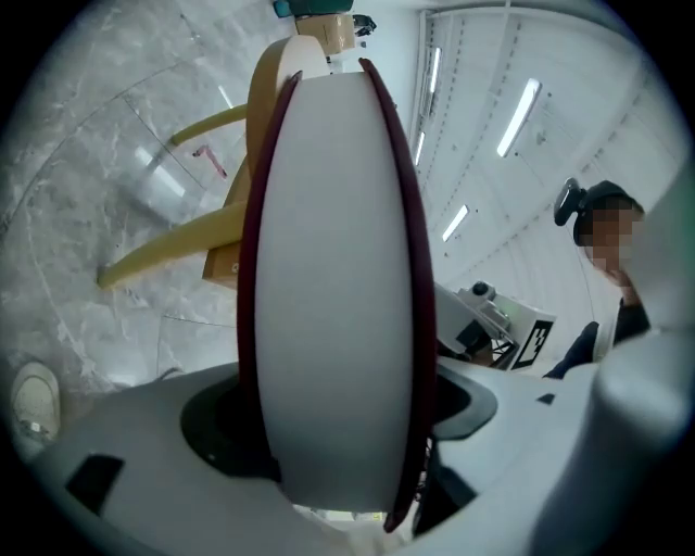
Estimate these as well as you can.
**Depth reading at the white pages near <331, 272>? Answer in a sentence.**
The white pages near <331, 272> has a depth from the camera of 2.7 in.

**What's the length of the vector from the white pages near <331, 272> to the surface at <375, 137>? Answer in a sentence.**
The segment joining the white pages near <331, 272> and the surface at <375, 137> has a length of 3.4 in.

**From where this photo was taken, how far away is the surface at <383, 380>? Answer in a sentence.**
In camera coordinates, the surface at <383, 380> has a depth of 2.4 in.

